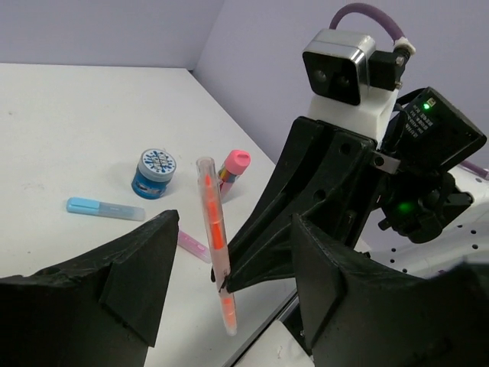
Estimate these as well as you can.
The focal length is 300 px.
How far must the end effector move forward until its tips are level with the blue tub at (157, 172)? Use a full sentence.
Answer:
For the fingertips to be even with the blue tub at (157, 172), the arm must advance 26 centimetres.
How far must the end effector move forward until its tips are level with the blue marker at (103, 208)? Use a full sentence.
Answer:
For the fingertips to be even with the blue marker at (103, 208), the arm must advance 19 centimetres.
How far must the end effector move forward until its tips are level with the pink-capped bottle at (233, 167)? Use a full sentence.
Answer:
For the fingertips to be even with the pink-capped bottle at (233, 167), the arm must advance 30 centimetres.
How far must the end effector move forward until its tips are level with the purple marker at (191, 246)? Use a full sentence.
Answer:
For the fingertips to be even with the purple marker at (191, 246), the arm must advance 16 centimetres.
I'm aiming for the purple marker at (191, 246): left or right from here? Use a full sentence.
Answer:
The lateral correction needed for the purple marker at (191, 246) is to the left.
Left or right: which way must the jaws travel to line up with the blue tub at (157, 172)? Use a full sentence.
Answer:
To line up with the blue tub at (157, 172), the gripper must shift left.
